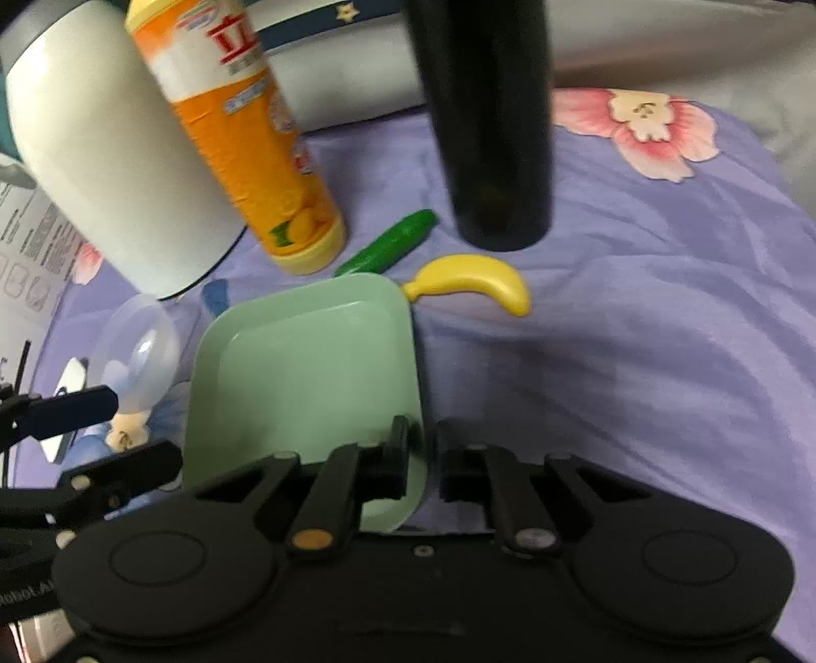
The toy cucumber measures 2.0 centimeters across.
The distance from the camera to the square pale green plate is 19.4 centimeters.
